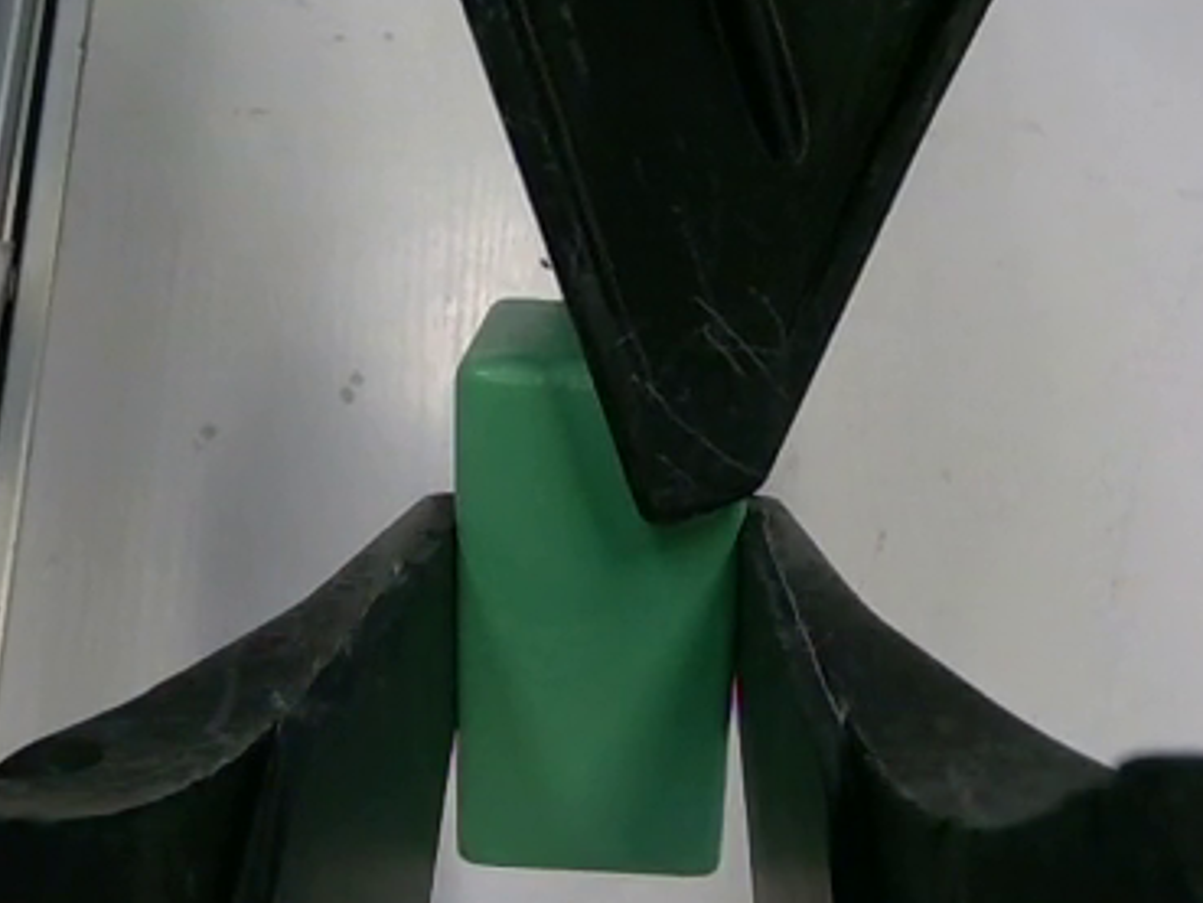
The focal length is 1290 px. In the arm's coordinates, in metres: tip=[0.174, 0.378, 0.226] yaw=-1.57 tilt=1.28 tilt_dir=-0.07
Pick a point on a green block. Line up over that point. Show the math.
Green block: at (594, 607)
Going straight down, the gripper lands at: (598, 526)
Offset right in the picture ≈ -0.002 m
Offset up in the picture ≈ -0.011 m
Picture right, in the arm's axes = (cos(yaw), sin(yaw)) = (cos(-1.57), sin(-1.57)) = (0.001, -1.000)
Picture up, in the arm's axes = (-sin(yaw), cos(yaw)) = (1.000, 0.001)
Move = offset right × picture right + offset up × picture up = -0.002 × (0.001, -1.000) + (-0.011) × (1.000, 0.001) = (-0.011, 0.002) m
New position = tip + move = (0.174, 0.378) + (-0.011, 0.002) = (0.163, 0.380) m
Distance to move = √((-0.011)² + 0.002²) = 0.011 m
Lined up before moving (within 0.02 m)? 0.011 < 0.02, so yes
